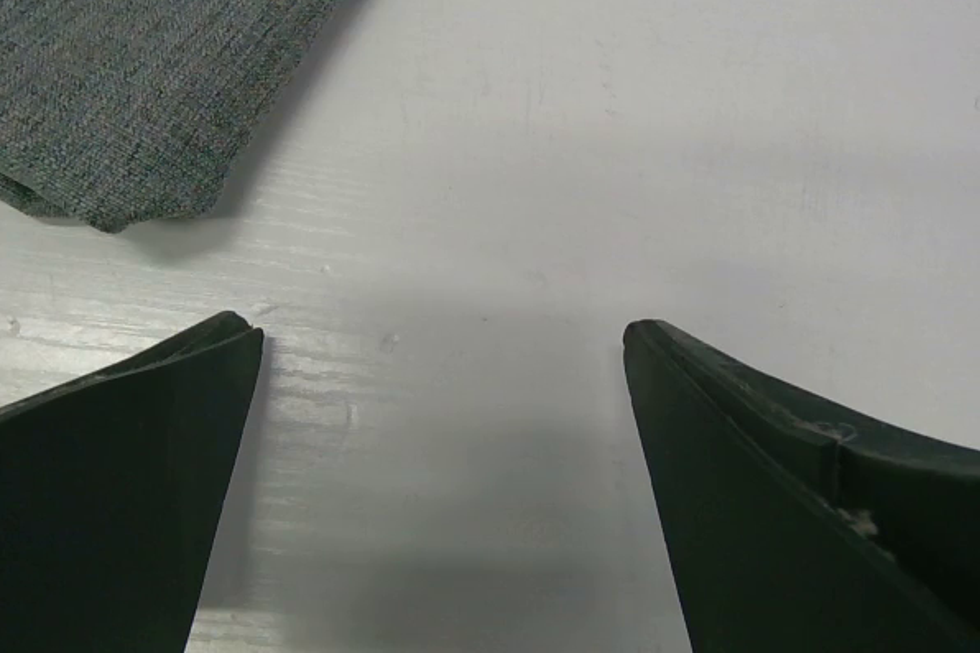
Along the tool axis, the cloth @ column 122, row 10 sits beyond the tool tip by 7.3 centimeters.
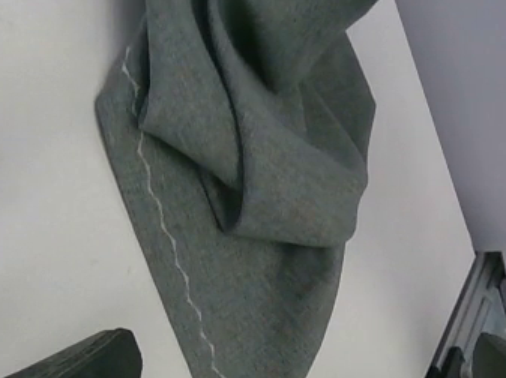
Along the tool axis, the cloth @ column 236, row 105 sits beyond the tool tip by 21.3 centimeters.
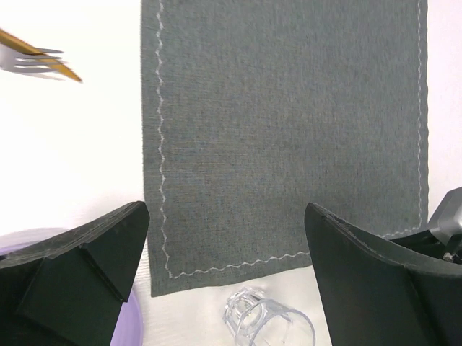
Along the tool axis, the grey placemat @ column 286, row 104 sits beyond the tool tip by 24.2 centimeters.
